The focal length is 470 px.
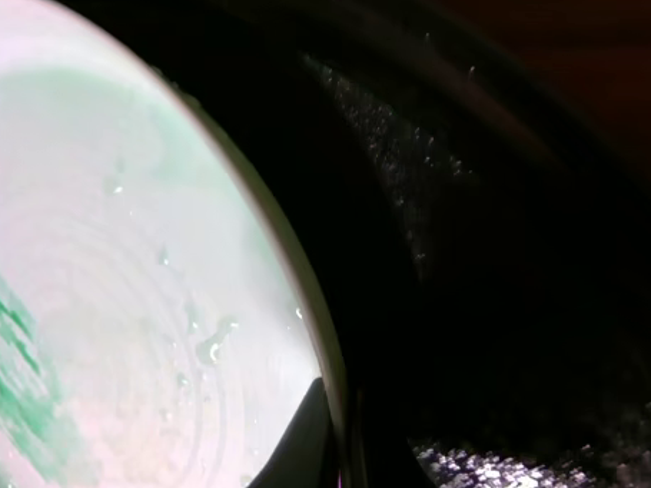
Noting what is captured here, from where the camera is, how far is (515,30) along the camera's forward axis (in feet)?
0.25

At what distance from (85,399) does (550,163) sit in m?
0.15

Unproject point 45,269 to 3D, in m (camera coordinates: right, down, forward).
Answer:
(-0.085, 0.008, 0.141)

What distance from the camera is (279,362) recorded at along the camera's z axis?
10.8cm

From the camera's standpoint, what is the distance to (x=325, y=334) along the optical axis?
0.323 ft

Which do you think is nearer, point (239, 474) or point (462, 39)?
point (462, 39)

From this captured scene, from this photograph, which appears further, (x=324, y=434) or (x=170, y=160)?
(x=170, y=160)

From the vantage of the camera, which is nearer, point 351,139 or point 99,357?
point 351,139

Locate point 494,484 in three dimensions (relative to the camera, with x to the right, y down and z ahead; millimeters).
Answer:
(34, 49, 93)

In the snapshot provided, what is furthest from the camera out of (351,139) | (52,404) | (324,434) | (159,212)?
(52,404)

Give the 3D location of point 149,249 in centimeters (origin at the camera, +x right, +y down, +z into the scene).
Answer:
(-4.5, 0.1, 12.0)

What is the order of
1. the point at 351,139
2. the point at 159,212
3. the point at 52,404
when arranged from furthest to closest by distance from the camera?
1. the point at 52,404
2. the point at 159,212
3. the point at 351,139

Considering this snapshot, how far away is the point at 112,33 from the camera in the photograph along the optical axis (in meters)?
0.12

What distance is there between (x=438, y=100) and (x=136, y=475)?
137 mm

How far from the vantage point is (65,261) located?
0.14 meters

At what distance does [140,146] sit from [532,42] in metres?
0.09

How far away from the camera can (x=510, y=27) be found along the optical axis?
0.247ft

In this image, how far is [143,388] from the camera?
13.3 centimetres

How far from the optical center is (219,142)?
4.13 inches

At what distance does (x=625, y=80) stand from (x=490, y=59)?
0.02m

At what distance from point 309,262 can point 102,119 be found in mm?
65

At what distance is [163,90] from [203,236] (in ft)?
0.12

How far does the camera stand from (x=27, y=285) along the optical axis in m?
0.15
